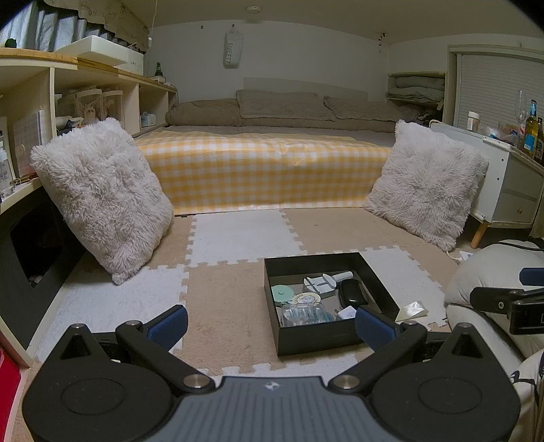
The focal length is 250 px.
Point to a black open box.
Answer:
[272, 272]

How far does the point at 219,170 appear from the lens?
2.394ft

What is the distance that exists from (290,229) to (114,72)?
845 mm

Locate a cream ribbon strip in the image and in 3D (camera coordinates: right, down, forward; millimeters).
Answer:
(413,310), at (278, 124, 430)

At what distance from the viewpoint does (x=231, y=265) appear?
0.570 metres

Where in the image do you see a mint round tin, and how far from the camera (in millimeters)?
(283,292), 473 millimeters

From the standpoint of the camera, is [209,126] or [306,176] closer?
[306,176]

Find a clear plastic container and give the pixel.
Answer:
(301, 313)

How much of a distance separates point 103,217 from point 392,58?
2663mm

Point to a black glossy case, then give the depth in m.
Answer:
(352, 292), 0.450 m

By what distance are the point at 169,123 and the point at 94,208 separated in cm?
142.8

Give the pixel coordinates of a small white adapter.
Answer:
[347,313]

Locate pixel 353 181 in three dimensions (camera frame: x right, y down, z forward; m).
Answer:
(0.285, -0.233, 0.837)

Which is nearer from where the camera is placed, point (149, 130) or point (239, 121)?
point (149, 130)

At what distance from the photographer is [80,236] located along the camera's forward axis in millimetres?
416

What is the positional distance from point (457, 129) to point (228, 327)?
3.122 ft

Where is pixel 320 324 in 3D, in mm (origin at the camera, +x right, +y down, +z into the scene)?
(68, 108, 337)

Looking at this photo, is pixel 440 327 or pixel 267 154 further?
pixel 267 154

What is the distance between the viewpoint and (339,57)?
1.781 metres

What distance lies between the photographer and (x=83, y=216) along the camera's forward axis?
1.313ft

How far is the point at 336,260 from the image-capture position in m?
0.502

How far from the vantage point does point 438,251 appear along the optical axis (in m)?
0.643

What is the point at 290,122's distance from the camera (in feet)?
5.578
